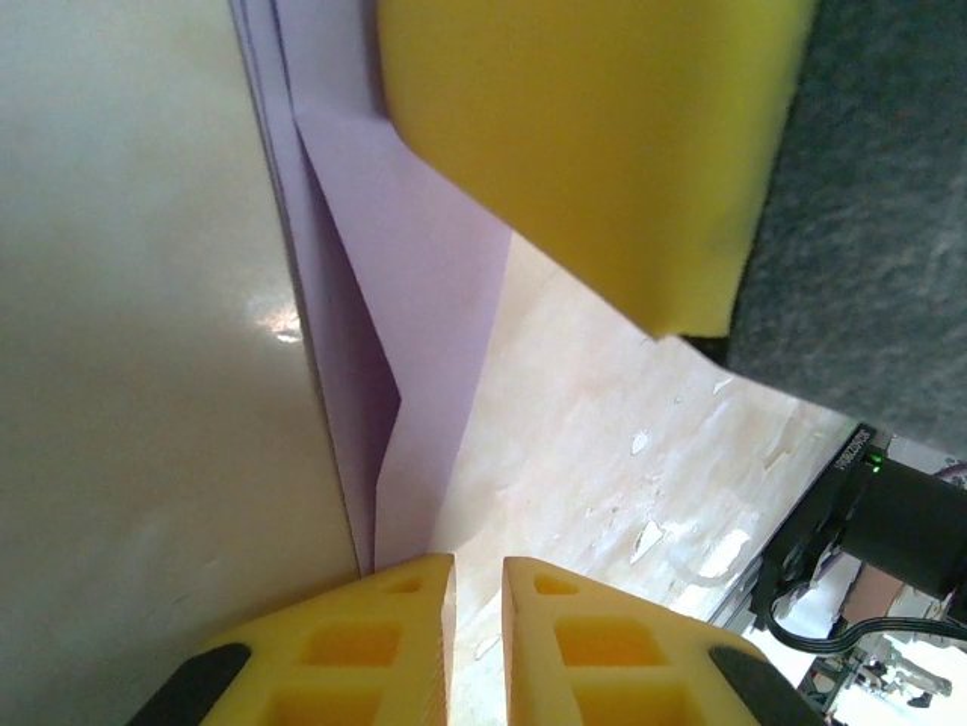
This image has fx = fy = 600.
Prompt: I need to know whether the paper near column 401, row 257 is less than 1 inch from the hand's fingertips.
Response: no

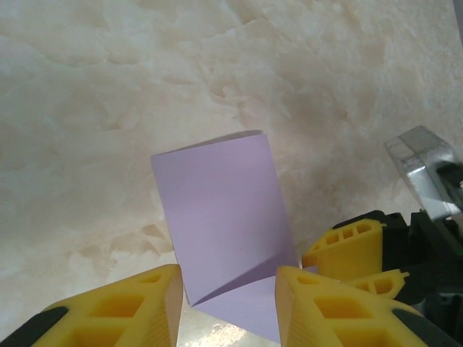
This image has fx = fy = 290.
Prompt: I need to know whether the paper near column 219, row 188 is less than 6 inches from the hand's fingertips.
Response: yes

